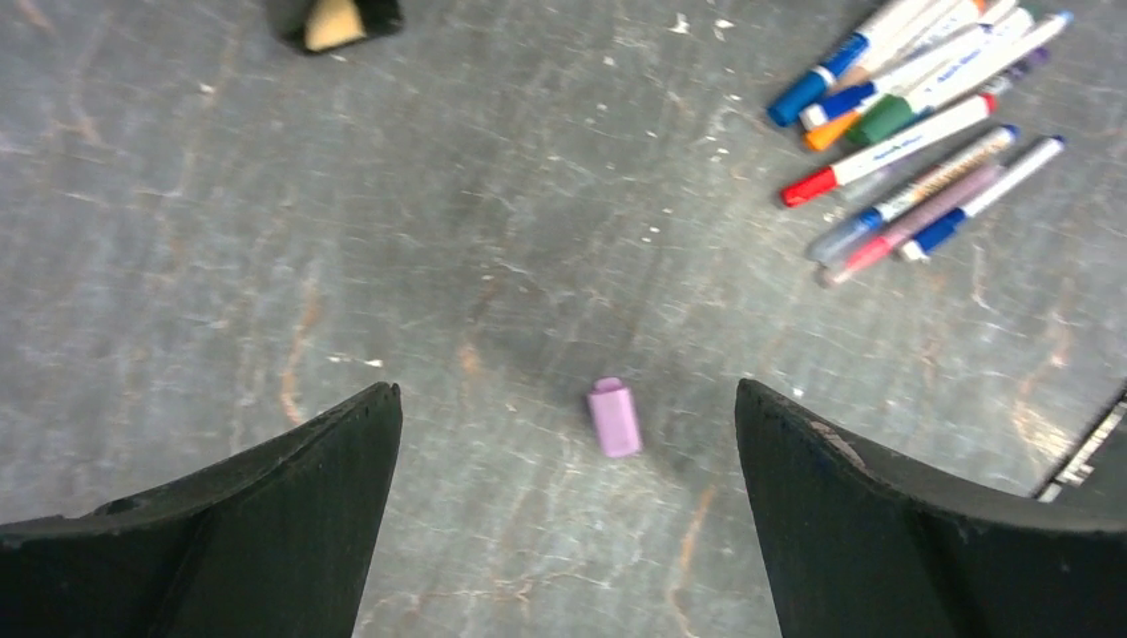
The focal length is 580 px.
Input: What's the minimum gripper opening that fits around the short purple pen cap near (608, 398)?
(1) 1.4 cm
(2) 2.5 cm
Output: 2
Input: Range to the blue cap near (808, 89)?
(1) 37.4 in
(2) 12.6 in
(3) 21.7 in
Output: 2
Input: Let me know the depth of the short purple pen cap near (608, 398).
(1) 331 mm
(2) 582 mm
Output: 1
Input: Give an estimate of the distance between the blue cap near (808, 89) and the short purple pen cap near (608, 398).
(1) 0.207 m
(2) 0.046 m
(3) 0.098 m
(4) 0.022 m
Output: 1
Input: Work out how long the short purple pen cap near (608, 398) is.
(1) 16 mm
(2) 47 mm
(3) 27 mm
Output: 2
